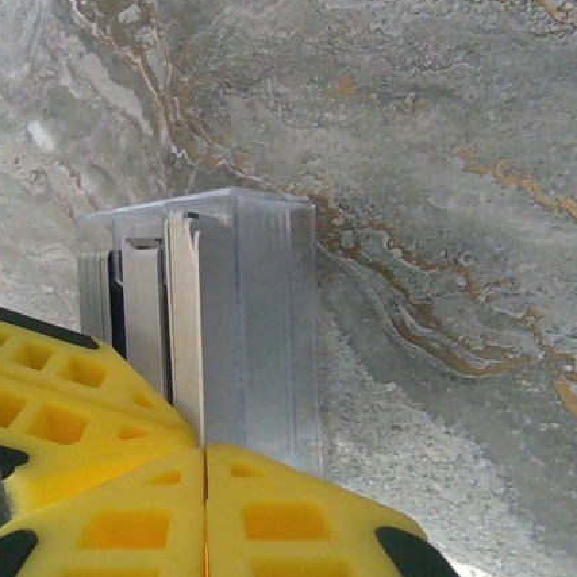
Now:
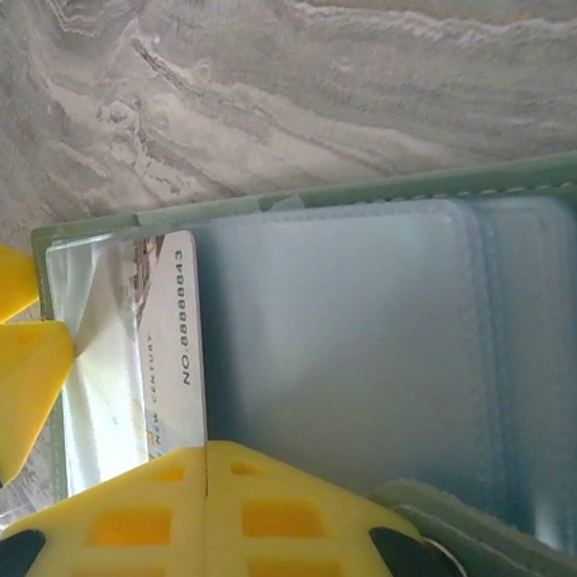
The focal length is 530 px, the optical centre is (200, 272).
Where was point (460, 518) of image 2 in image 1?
out of view
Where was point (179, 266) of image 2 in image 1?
out of view
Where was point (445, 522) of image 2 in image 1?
out of view
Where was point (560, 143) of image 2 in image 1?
out of view
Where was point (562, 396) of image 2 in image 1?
out of view
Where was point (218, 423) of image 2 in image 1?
out of view
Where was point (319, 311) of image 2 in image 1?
out of view
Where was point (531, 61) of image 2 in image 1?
out of view
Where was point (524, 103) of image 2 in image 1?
out of view
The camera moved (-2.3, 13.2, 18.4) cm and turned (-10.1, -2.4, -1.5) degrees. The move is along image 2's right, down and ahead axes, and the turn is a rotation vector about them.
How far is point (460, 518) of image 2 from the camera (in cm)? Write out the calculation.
Same point in image 1: out of view, so can't triangulate
Estimated depth ≈ 6.5 cm
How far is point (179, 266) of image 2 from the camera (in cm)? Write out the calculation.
Same point in image 1: out of view, so can't triangulate
Estimated depth ≈ 10.0 cm
